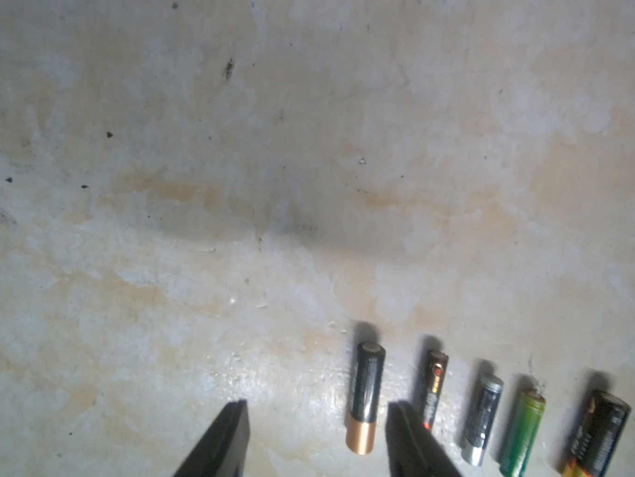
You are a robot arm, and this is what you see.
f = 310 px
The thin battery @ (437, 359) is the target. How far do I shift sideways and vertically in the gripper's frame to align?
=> right 0.053 m; down 0.027 m
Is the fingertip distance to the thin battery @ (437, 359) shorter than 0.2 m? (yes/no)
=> yes
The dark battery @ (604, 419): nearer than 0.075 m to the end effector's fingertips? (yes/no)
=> no
